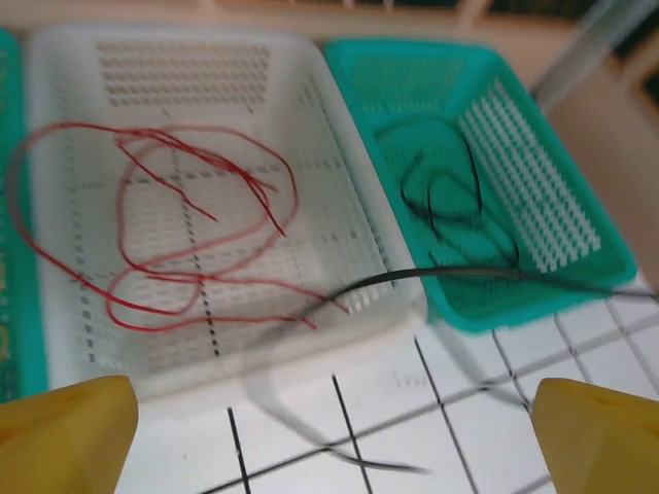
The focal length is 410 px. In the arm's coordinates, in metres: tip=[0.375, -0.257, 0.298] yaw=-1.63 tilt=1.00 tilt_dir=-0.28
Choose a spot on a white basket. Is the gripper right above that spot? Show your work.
White basket: pixel (264, 84)
Spot straight below the gripper: (221, 452)
Gap right in the picture ≈ -0.004 m
Gap up in the picture ≈ 0.372 m
Picture right, in the arm's axes = (cos(yaw), sin(yaw)) = (cos(-1.63), sin(-1.63)) = (-0.059, -0.998)
Picture up, in the arm's axes = (-sin(yaw), cos(yaw)) = (0.998, -0.059)
Move = gap right · picture right + gap up · picture up = -0.004 · (-0.059, -0.998) + 0.372 · (0.998, -0.059) = (0.371, -0.018) m
New position = tip + move = (0.375, -0.257) + (0.371, -0.018) = (0.746, -0.275) m
Distance to move = √(0.371² + (-0.018)²) = 0.371 m
Lined up (within 0.02 m)? 0.371 ≥ 0.02, so no
